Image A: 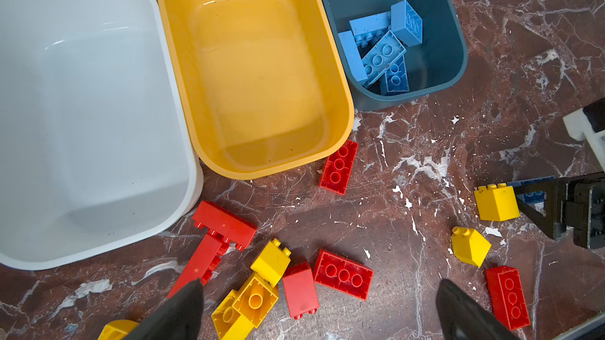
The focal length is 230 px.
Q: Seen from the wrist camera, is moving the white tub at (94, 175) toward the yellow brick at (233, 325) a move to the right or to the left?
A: right
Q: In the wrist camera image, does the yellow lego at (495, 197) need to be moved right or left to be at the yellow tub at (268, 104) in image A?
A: left
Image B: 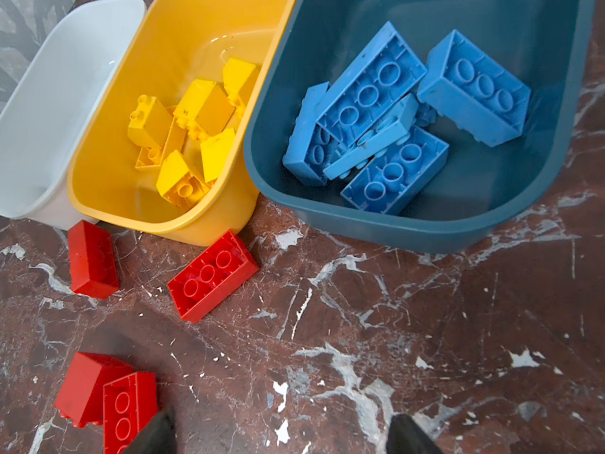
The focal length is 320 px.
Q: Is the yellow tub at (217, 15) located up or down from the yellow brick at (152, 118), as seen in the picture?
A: up
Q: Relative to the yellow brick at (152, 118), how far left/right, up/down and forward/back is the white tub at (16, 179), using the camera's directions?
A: left 0.192 m, down 0.033 m and forward 0.089 m
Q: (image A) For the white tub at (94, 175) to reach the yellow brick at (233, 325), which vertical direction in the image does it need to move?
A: down
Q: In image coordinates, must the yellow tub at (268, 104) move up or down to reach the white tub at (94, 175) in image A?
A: down
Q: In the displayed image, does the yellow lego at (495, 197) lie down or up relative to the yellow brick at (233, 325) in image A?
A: up
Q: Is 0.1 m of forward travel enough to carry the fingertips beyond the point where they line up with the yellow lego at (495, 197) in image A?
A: no
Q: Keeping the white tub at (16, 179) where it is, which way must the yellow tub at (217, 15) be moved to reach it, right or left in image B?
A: left
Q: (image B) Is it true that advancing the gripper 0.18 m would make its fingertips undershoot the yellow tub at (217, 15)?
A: yes
